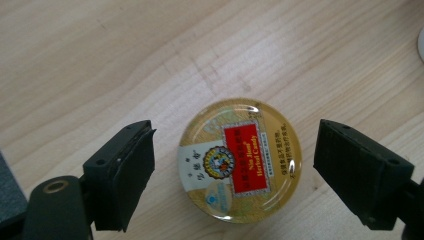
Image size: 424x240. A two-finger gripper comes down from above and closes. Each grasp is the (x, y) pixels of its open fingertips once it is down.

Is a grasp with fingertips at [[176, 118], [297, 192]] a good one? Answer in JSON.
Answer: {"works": true}

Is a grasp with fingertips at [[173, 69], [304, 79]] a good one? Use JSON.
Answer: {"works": false, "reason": "misses"}

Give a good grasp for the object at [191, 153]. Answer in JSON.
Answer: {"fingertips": [[193, 215], [276, 101]]}

